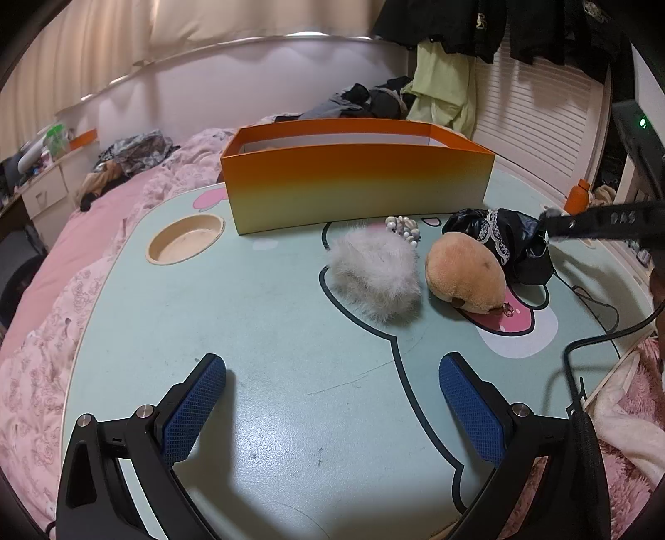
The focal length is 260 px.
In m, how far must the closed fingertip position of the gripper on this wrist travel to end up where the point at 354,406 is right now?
0.03

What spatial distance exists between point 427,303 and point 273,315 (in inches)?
3.66

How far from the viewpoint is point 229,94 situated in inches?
37.19

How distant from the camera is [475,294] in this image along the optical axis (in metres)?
0.14

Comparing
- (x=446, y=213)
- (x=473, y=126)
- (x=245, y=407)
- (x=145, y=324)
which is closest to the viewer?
(x=245, y=407)

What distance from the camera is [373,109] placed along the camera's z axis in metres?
0.96

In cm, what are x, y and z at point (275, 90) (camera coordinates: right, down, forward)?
(-29.5, -97.3, 100.0)

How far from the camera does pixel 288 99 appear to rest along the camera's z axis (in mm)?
1049

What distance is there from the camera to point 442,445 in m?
0.09

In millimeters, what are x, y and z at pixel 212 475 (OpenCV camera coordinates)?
(-53, 84, 79)

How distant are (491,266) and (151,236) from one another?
0.30 meters

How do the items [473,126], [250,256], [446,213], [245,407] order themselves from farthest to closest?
1. [473,126]
2. [446,213]
3. [250,256]
4. [245,407]

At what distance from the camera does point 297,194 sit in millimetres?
195

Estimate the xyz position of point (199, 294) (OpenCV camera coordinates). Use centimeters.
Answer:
(-9.2, 0.7, 15.9)

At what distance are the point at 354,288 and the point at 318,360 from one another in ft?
0.16

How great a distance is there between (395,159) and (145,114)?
146.9cm

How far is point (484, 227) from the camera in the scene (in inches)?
6.14

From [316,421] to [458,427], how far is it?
2.56 inches

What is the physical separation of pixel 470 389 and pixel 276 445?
3.24 inches

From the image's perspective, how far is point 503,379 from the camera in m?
0.11

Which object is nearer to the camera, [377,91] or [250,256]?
[250,256]

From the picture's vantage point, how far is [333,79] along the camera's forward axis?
1.01m

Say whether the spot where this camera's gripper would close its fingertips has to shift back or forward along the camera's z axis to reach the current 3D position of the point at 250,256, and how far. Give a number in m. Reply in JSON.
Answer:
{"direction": "forward", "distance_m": 0.057}

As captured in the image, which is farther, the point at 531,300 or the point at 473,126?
the point at 473,126

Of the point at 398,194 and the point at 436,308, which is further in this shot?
the point at 398,194

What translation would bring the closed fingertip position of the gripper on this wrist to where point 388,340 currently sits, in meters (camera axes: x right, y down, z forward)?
(0.029, -0.004, 0.002)

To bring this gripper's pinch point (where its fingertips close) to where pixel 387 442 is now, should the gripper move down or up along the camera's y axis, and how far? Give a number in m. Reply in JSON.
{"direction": "down", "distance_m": 0.033}
